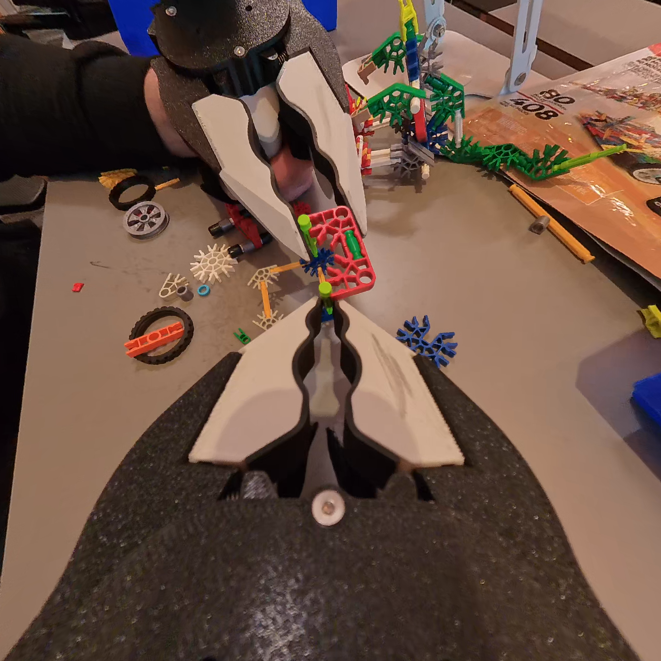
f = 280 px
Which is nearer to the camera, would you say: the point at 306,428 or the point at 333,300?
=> The point at 306,428 is the nearer one.
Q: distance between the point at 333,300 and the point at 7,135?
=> I'd say 0.364 m.
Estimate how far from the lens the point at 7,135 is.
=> That's 0.257 m.
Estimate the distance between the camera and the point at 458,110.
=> That's 0.216 m.
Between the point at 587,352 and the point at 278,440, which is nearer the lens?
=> The point at 278,440 sits closer.
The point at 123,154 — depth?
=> Looks like 0.274 m.
